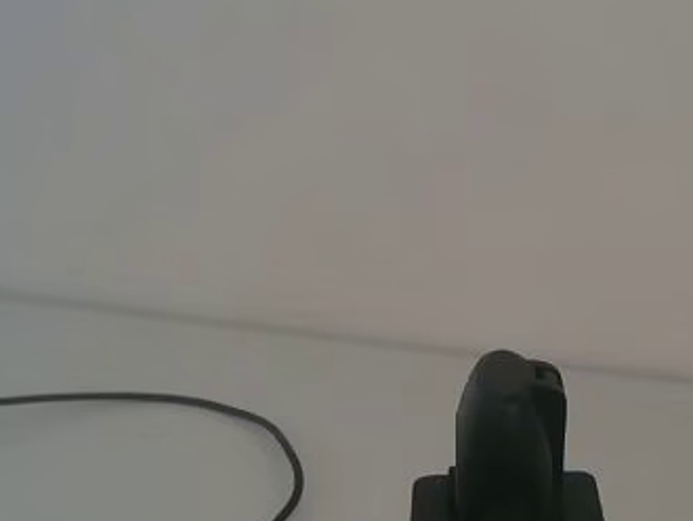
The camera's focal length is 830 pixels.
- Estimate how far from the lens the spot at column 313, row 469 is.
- In camera coordinates, the spot at column 313, row 469 has a depth of 40.0 cm.
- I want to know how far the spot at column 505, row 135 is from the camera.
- In camera coordinates, the spot at column 505, row 135 has a depth of 46.7 cm.
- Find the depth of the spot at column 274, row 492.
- The camera depth at the spot at column 274, row 492 is 38.6 cm.
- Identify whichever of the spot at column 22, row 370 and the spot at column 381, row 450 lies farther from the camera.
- Comparing the spot at column 22, row 370 with the spot at column 381, row 450, the object at greater depth is the spot at column 22, row 370.
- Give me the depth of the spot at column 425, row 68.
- Seen from the camera, the spot at column 425, row 68 lies at a depth of 46.5 cm.
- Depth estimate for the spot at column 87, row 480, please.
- The z-distance from the camera to the spot at column 87, row 480 is 40.2 cm.
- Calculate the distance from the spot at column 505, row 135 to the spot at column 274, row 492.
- The distance of the spot at column 505, row 135 from the spot at column 274, row 492 is about 23.2 cm.
